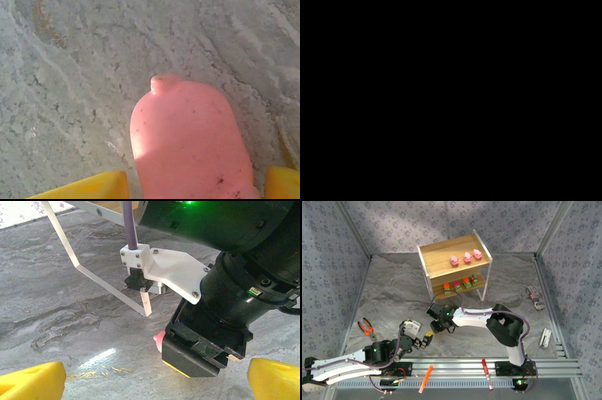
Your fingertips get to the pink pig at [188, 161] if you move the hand 2 millimetres to the left, 16 millimetres up and 8 millimetres back.
